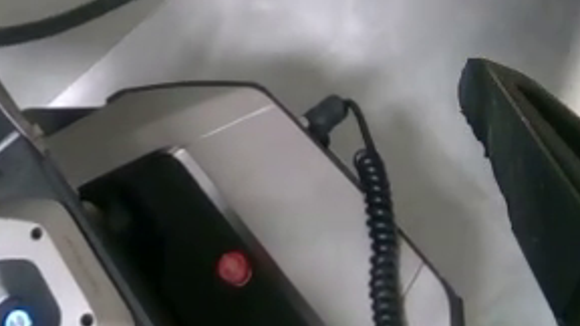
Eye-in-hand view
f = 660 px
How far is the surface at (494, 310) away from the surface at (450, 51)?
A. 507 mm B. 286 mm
B
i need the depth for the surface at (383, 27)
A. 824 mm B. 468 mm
A
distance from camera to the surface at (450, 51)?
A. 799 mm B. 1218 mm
A
